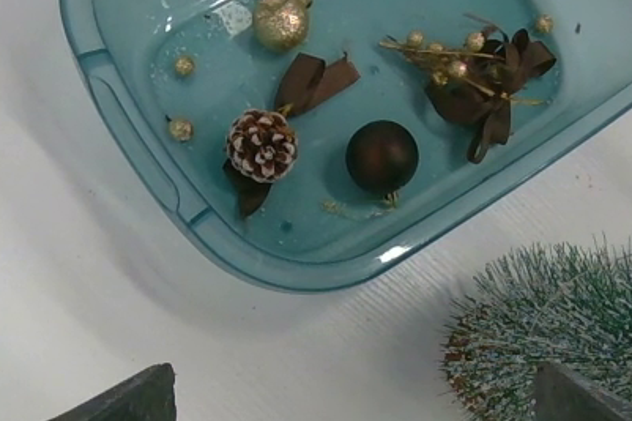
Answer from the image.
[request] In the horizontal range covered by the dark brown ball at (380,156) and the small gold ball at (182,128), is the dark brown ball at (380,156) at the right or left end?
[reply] Right.
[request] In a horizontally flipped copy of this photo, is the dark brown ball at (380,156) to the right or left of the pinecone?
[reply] Left.
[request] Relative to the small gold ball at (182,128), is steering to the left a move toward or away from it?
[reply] Toward.
